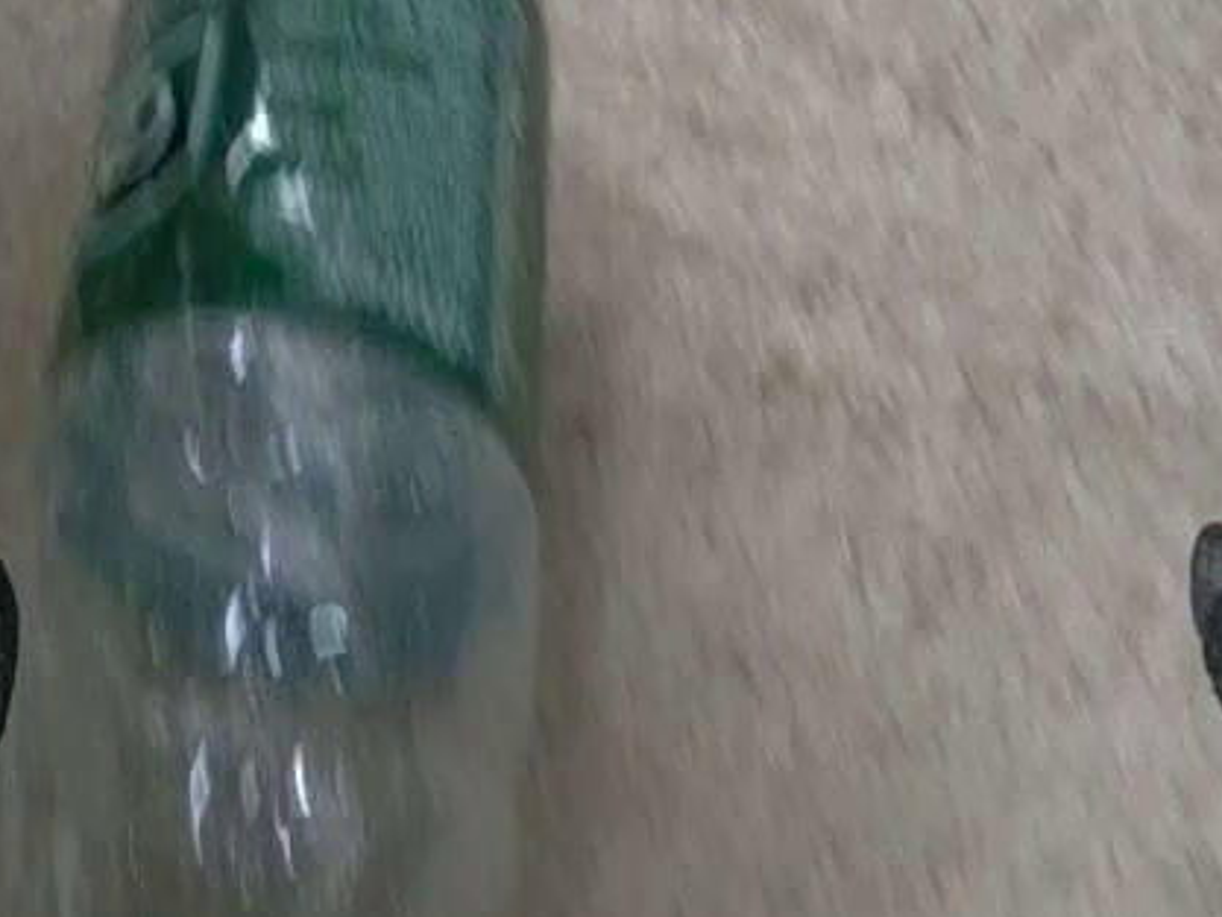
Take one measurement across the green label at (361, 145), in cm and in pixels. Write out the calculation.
Physical span: about 5.2 cm
Edges: (110, 97), (545, 180)
Span in pixels = sqrt((545 - 110)^2 + (180 - 97)^2) = 443 px
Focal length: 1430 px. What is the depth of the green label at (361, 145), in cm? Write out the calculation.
Distance = focal length * physical span / span in pixels = 1430 * 5.2 / 443 = 16.8 cm
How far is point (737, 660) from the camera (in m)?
0.199
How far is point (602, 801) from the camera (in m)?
0.190
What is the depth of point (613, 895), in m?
0.185
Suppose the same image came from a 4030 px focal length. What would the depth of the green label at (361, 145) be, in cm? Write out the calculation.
Distance = focal length * physical span / span in pixels = 4030 * 5.2 / 443 = 47.3 cm
